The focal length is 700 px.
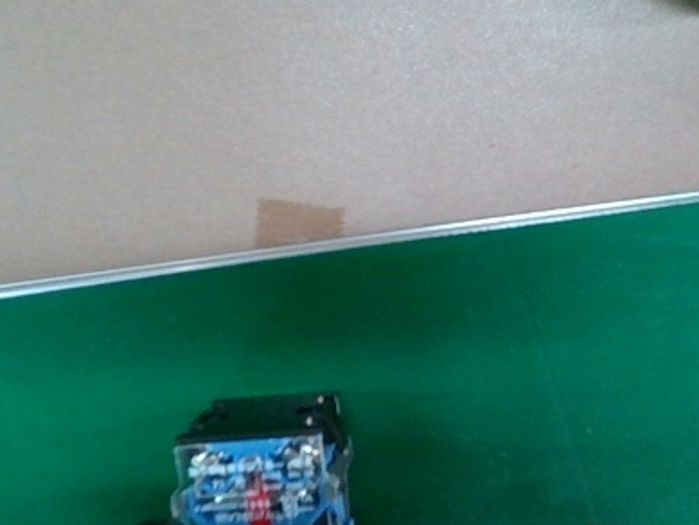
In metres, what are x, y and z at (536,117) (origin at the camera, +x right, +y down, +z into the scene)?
(0.062, -0.048, 0.227)

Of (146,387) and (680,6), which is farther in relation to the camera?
(680,6)

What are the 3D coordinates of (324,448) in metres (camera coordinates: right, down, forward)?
(-0.005, 0.041, 0.152)

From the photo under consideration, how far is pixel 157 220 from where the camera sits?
24.9cm

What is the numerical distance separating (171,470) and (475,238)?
99 mm

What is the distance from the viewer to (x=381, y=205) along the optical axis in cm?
23.8

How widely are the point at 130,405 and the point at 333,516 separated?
0.211ft

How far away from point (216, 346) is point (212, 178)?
0.083 m

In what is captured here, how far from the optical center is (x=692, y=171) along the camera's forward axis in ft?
0.731

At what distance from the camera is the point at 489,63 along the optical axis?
0.226 metres

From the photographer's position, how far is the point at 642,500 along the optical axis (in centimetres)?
17.0

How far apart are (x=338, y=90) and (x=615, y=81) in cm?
9.1

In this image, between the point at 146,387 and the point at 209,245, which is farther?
the point at 209,245

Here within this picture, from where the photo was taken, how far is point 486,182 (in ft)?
0.763

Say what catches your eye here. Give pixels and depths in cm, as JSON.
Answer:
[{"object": "yellow-capped push button", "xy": [263, 524], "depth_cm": 14.9}]

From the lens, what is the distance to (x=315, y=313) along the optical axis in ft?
0.570

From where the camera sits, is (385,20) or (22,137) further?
(22,137)

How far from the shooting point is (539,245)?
0.165m
